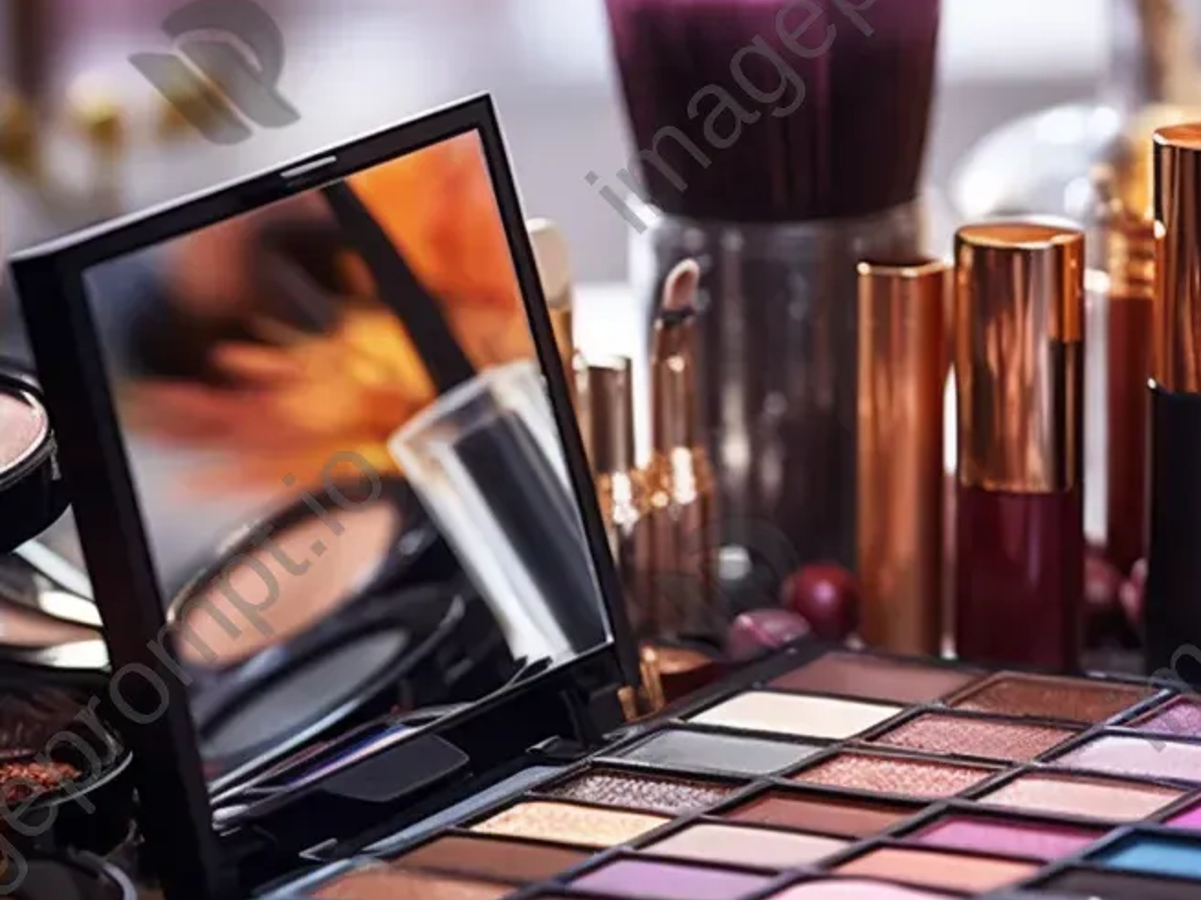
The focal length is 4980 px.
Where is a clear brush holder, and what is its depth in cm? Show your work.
Pixel: (782, 382)
Opposite edges: (774, 603), (785, 224)
Apparent span = √((785 − 774)² + (603 − 224)²) = 379 px
Real span ≈ 6.1 cm
Distance from the camera = focal length × real span / apparent span = 4980 × 6.1 / 379 = 80.2 cm
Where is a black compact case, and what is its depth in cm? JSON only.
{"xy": [750, 776], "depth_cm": 70.0}
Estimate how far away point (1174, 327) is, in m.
0.733
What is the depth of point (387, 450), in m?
0.759
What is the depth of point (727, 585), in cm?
80.1
